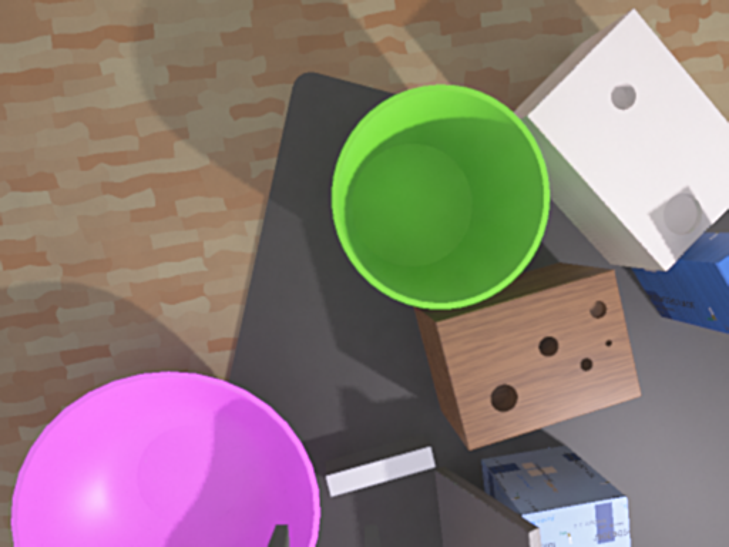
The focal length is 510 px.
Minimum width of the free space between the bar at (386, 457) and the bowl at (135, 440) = 2 cm
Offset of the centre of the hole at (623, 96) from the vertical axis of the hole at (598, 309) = 12 cm
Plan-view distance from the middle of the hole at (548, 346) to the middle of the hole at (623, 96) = 15 cm
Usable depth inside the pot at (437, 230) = 8 cm
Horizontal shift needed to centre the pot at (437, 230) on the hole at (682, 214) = 15 cm
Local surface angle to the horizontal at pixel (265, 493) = 36 degrees
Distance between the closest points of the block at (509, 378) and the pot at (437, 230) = 1 cm
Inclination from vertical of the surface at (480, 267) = 9 degrees
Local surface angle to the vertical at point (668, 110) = 90 degrees
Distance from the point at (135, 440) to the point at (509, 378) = 24 cm
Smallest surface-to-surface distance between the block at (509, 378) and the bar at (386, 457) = 2 cm
